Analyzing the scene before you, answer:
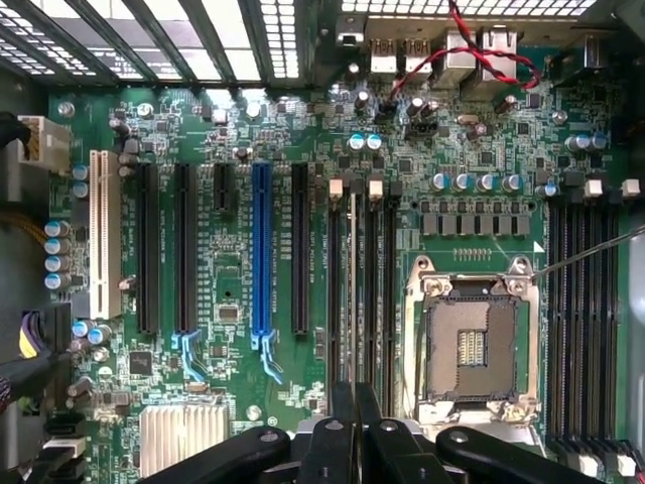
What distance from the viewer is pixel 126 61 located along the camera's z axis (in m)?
0.187

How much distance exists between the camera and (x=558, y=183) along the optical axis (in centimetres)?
22.2

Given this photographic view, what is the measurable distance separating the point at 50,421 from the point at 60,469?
0.025 meters

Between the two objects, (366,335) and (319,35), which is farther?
(366,335)

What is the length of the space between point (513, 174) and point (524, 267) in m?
0.052

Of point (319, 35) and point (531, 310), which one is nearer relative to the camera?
point (319, 35)

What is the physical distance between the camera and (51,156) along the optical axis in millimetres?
196

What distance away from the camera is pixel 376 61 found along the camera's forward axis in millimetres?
202

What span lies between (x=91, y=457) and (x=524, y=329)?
0.250m

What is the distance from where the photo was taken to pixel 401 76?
0.704 ft

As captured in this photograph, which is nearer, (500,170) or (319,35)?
(319,35)

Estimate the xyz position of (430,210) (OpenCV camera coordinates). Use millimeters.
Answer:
(60, -20, 220)

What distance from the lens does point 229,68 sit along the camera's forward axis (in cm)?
19.4

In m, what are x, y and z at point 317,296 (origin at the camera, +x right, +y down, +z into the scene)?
(-0.002, 0.028, 0.218)

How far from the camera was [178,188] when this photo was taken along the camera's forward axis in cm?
20.8

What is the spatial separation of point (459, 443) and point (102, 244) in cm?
18.5

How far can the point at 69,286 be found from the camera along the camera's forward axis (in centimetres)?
21.3

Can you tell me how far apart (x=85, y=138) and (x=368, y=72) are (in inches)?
6.15

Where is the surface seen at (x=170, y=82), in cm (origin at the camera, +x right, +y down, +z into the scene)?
(-8.0, -8.7, 20.8)

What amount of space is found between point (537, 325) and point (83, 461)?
0.261m

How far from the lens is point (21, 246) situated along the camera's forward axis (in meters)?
0.199
